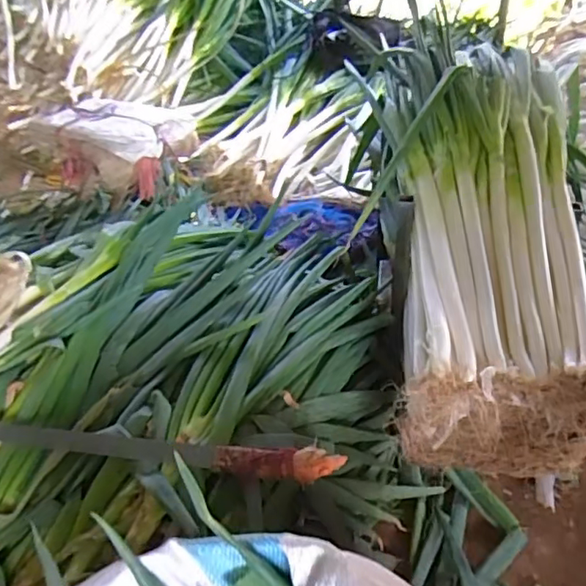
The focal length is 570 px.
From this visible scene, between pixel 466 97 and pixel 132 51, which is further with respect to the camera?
pixel 132 51

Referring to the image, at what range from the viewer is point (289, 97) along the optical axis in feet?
6.290

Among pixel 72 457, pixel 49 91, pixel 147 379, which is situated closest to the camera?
pixel 72 457

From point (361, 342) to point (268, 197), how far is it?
840 millimetres

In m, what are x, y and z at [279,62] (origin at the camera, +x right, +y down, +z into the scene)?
(-0.045, -0.814, 2.031)

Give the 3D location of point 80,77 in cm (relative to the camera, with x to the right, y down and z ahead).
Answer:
(-67.2, -68.3, 185.5)

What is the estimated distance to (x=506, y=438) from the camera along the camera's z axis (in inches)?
28.98

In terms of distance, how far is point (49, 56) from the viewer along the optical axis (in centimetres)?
187.2

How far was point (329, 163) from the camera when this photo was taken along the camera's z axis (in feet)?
5.908

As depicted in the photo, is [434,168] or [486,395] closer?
[486,395]

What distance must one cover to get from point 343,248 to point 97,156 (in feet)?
2.502

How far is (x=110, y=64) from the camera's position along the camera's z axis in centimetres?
195.7

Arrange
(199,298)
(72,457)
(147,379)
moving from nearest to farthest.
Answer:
(72,457)
(147,379)
(199,298)

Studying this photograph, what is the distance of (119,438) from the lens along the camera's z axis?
0.740 m

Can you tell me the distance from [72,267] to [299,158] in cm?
99.0

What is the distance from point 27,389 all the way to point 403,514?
2.007ft

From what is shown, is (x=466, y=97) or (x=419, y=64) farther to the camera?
(x=419, y=64)

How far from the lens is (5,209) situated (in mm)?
1701

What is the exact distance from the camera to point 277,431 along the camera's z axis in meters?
0.771

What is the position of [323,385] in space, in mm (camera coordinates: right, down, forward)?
(46, 140, 860)

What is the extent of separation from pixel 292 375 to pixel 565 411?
1.208 feet

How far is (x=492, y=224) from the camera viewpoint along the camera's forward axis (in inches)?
33.60

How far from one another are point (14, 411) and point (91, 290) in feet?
0.756
